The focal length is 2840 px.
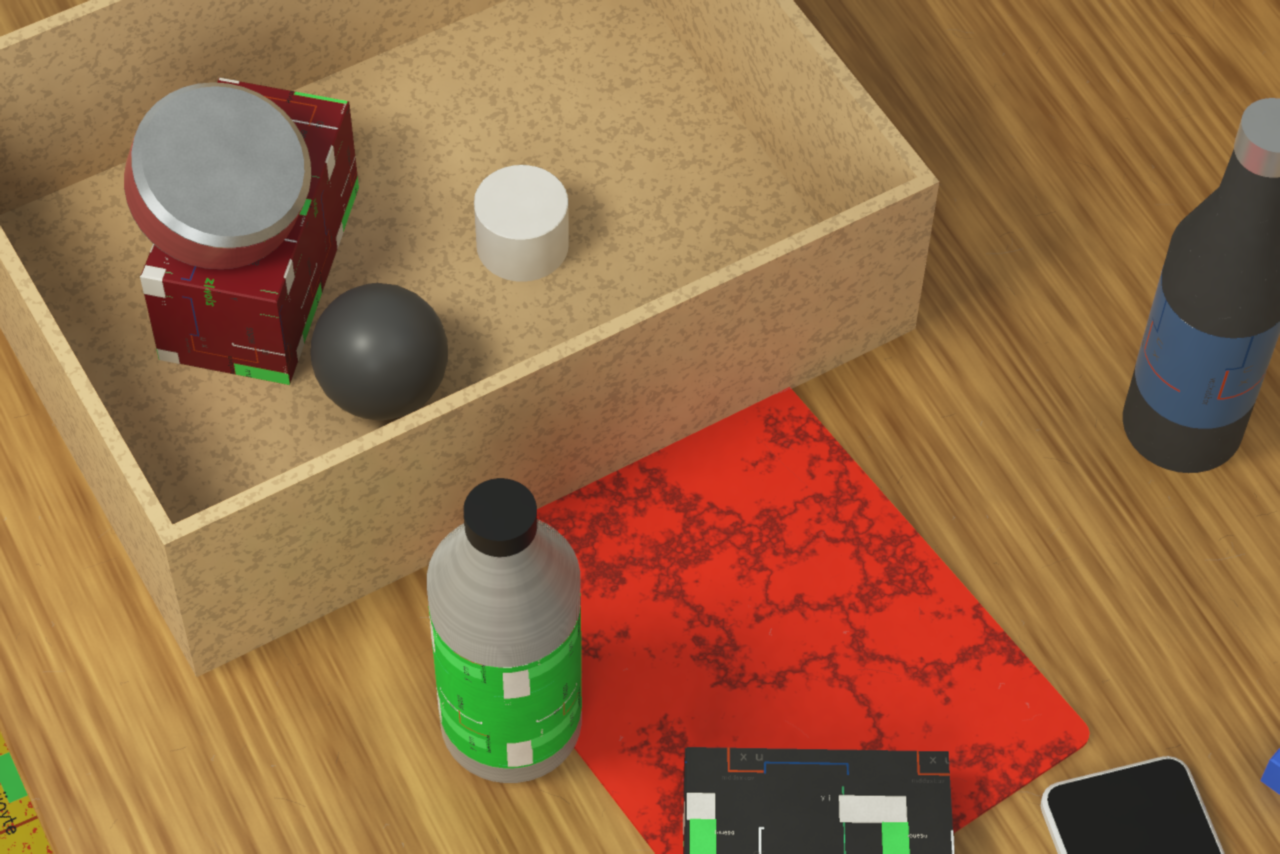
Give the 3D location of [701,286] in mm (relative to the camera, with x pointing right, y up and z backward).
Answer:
(28, 64, -1301)

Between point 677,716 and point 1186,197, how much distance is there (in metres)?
0.41

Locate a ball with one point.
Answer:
(379,351)

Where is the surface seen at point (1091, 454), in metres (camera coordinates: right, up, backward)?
(0.222, -0.014, -1.397)

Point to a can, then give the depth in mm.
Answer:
(216, 175), 1333 mm

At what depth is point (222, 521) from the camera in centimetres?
123.2

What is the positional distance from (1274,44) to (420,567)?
560 millimetres

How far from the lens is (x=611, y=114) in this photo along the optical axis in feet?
4.94

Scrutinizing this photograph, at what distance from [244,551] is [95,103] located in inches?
11.78

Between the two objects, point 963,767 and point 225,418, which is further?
point 225,418

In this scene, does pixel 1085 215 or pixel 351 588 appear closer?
pixel 351 588

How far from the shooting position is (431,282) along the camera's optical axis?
1445 millimetres

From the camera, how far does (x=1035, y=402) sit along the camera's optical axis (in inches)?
55.63

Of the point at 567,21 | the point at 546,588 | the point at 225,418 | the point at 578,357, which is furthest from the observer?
the point at 567,21

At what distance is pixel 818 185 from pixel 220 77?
315 mm

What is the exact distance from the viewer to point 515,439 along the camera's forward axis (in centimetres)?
131.1

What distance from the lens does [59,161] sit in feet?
4.78

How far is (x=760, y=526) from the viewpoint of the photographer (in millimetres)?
1368

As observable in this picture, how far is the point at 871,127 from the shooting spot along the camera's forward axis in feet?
4.46
